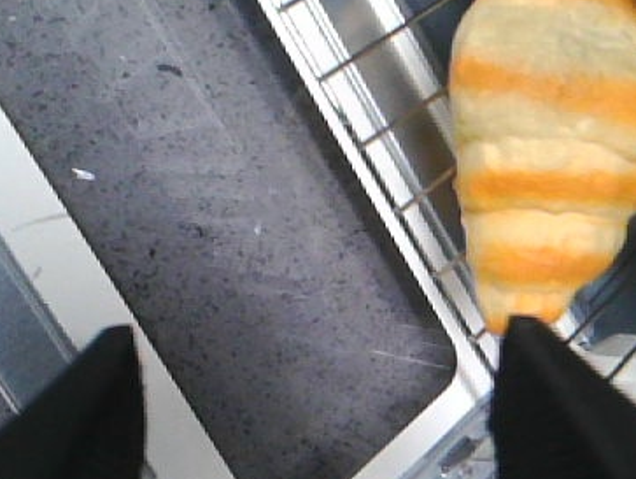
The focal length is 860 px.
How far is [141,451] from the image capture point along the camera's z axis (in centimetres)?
10.3

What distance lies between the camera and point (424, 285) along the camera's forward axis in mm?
300

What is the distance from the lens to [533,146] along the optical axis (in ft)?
0.755

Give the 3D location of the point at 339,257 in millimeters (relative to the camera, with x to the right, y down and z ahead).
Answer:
(8, 6, 316)

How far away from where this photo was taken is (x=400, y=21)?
0.972 feet

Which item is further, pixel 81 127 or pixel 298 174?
pixel 298 174

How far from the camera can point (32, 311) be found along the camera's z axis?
0.237m

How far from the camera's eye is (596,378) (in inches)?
3.76

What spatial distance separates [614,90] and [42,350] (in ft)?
0.547

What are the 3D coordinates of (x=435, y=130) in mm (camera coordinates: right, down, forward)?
(41, -38, 301)

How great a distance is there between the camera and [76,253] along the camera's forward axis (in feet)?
0.814

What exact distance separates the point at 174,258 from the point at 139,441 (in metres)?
0.181

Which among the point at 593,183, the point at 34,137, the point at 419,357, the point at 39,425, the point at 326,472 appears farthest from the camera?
the point at 419,357

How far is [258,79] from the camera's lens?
1.010 ft

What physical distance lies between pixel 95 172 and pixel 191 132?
0.121 feet

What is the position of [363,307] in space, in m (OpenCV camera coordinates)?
(0.017, 0.025, 0.321)

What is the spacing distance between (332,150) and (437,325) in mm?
74

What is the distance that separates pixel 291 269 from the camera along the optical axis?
0.306m

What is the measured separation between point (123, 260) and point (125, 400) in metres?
0.182

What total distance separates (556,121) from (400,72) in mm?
80

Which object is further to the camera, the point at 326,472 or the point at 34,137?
the point at 326,472

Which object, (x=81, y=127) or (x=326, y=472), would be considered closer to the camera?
(x=81, y=127)

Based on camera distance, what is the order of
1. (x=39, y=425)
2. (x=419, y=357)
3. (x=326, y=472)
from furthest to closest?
(x=419, y=357)
(x=326, y=472)
(x=39, y=425)
